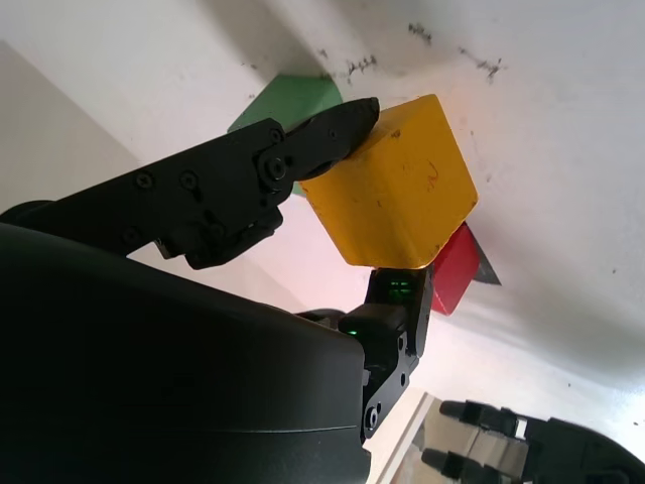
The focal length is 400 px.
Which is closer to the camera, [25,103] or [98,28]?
[98,28]

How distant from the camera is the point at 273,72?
234 millimetres

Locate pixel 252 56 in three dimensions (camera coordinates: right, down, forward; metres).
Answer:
(-0.046, -0.110, 0.233)

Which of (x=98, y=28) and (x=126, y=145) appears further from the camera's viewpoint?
(x=126, y=145)

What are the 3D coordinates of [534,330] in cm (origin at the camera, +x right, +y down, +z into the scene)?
(16.4, 7.0, 31.7)

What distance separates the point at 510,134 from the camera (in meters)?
0.171

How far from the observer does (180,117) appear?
0.378 m

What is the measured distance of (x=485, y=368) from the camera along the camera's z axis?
0.475 metres

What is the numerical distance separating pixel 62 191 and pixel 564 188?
2.351ft

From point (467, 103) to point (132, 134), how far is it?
1.664 ft

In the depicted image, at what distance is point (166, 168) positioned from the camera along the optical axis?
80 millimetres

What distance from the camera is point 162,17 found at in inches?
9.99

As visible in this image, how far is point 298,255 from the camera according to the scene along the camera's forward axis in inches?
21.36

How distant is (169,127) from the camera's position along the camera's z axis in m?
0.419

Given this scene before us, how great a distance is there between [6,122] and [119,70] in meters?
0.346

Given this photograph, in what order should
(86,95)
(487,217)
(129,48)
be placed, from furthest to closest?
(86,95) > (129,48) > (487,217)

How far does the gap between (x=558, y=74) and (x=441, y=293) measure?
138mm
